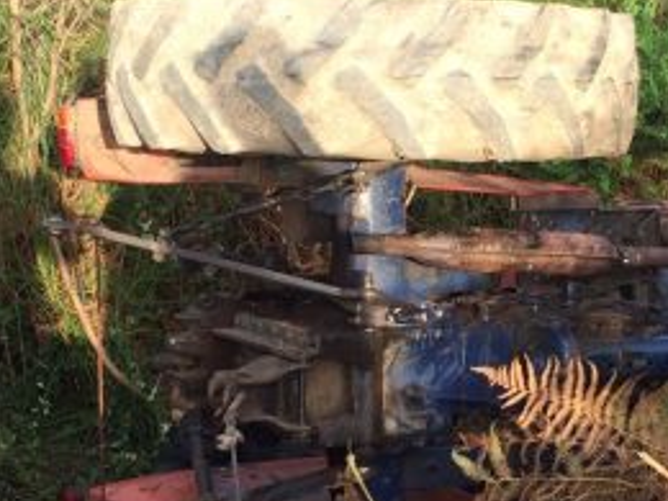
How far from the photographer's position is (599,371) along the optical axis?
3762 millimetres

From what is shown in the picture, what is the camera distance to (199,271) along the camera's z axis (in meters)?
5.13

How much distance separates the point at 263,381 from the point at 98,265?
4.96ft

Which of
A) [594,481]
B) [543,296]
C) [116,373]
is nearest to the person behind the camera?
[594,481]

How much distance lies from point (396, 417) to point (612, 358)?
21.9 inches

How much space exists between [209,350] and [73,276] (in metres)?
1.10

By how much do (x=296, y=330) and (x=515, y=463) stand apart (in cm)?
55

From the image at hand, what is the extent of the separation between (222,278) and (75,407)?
88 cm

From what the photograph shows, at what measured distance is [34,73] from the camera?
5267 mm

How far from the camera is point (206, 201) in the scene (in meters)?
5.32

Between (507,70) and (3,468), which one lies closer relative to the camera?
(507,70)

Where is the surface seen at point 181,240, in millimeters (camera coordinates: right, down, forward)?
(-420, -27, 4712)

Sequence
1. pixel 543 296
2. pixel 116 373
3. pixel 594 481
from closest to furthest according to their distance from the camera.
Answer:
pixel 594 481, pixel 543 296, pixel 116 373

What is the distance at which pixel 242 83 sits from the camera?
334cm

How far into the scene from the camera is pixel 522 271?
12.4 feet

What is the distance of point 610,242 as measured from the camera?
3.84 metres

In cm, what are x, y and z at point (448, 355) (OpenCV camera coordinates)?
(24, 22, 359)

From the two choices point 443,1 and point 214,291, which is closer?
point 443,1

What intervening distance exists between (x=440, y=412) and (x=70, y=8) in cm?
231

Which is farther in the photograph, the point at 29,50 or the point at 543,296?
the point at 29,50

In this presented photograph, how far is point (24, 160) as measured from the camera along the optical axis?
5090 millimetres

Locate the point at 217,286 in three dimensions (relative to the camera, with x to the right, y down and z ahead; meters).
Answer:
(-0.33, 0.10, 4.84)

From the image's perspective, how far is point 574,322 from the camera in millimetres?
3829
